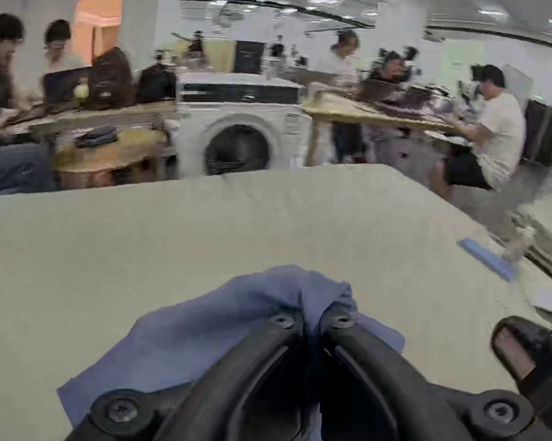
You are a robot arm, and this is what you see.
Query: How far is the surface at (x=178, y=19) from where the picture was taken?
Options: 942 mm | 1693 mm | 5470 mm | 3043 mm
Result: 5470 mm
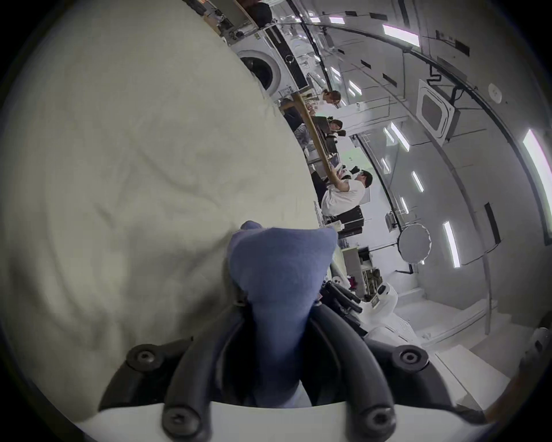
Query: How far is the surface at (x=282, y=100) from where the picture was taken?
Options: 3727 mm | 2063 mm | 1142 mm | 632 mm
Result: 1142 mm
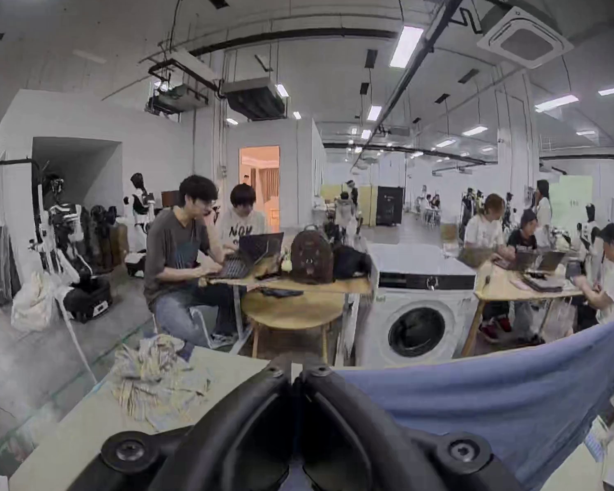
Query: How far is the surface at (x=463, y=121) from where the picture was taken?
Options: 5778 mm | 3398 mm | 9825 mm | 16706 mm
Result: 5778 mm
